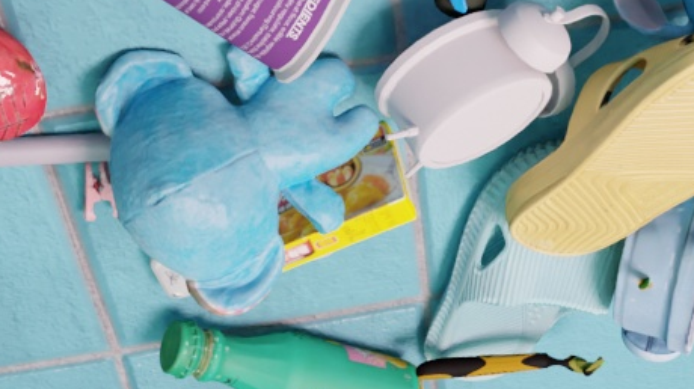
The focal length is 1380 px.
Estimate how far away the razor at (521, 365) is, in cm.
106.7
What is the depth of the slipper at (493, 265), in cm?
103.9
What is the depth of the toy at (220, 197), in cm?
91.0
